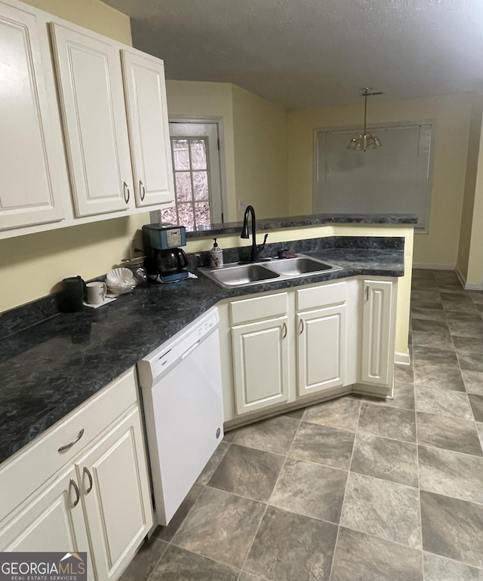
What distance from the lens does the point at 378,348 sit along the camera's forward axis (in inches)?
103

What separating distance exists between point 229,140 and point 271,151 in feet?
4.65

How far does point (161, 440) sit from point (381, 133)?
553 cm

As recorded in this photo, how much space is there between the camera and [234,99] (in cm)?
427

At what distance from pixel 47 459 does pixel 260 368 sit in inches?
56.2

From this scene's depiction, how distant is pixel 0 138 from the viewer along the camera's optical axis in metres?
1.32

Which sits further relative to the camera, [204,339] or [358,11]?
[358,11]

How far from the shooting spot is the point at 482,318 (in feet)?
13.1

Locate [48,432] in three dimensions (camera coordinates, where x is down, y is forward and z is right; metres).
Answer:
(0.39, 1.10, -0.52)

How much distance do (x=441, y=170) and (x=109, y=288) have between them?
519 centimetres

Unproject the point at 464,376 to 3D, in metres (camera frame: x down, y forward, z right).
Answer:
(0.63, 2.96, 1.63)

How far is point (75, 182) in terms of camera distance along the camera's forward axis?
1629 millimetres

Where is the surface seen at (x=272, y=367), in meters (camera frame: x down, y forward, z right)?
(0.46, 2.41, 0.18)

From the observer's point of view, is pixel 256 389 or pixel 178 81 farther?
pixel 178 81

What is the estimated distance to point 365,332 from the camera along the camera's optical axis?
260cm

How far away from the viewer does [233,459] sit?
2.20 m

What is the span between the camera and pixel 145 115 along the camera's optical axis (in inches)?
78.0

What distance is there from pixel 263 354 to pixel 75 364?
3.97ft

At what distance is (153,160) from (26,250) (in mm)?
757

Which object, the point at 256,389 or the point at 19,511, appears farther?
the point at 256,389

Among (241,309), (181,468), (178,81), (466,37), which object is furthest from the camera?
(178,81)

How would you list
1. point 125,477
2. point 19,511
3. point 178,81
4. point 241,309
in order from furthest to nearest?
point 178,81 > point 241,309 > point 125,477 > point 19,511

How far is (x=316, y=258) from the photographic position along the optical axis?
110 inches
